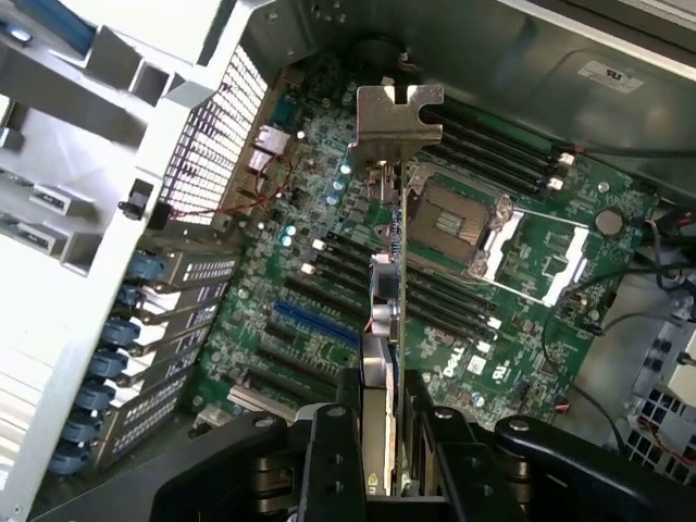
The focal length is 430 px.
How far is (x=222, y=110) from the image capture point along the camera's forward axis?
0.846 feet

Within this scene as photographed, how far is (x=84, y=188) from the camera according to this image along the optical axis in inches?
14.83

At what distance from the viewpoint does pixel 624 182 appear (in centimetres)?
32.8

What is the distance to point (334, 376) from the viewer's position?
0.348 meters

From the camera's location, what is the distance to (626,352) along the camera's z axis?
345mm

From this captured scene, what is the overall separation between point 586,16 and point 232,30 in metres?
0.166

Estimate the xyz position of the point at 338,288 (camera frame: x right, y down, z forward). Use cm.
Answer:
(-0.7, 1.8, 34.8)

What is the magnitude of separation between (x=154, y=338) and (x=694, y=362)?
32.5 cm

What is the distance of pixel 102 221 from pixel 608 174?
423 millimetres

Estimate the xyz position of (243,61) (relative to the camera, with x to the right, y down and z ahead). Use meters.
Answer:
(-0.063, -0.123, 0.256)

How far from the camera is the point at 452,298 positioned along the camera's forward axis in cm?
33.8

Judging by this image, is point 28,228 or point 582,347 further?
point 28,228

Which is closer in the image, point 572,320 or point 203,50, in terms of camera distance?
point 203,50

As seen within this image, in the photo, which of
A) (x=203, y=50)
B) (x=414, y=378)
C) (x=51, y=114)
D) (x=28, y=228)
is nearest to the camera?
(x=414, y=378)

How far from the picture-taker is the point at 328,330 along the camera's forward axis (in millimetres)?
342

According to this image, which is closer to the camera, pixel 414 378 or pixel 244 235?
pixel 414 378

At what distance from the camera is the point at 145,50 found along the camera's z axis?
1.217 ft

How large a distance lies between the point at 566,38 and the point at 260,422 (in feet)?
0.707

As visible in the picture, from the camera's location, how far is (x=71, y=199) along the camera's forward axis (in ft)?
1.167

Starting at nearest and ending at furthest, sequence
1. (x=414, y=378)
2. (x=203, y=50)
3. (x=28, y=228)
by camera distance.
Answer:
1. (x=414, y=378)
2. (x=203, y=50)
3. (x=28, y=228)

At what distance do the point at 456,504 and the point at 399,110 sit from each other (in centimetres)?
10.2

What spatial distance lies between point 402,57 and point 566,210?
0.171m

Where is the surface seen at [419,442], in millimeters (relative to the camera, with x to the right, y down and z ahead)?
(19, 46, 111)
